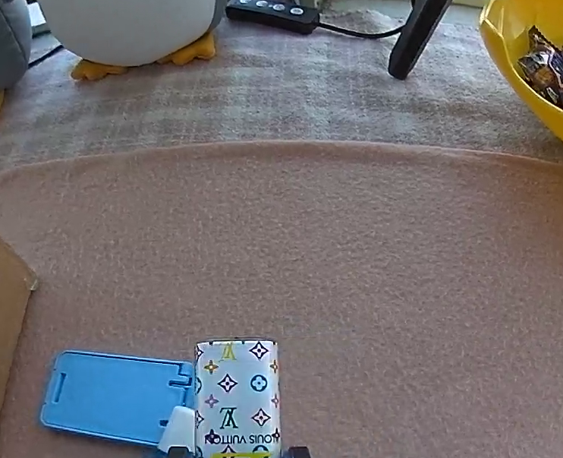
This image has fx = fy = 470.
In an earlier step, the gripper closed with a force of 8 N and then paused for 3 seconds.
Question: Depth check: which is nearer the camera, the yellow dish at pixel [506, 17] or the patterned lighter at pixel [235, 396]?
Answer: The patterned lighter.

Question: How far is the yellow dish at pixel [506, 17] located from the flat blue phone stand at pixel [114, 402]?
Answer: 30.3 cm.

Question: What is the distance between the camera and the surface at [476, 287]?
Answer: 19.3 cm.

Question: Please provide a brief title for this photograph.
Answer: Small items on a soft brown cloth

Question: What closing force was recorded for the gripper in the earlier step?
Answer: The recorded closing force was 8 N.

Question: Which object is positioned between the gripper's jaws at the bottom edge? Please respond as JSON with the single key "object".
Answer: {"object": "white rectangular item with a colourful monogram pattern"}

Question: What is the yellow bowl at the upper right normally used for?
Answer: Holding food or snacks

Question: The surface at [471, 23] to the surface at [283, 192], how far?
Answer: 22.9 cm.

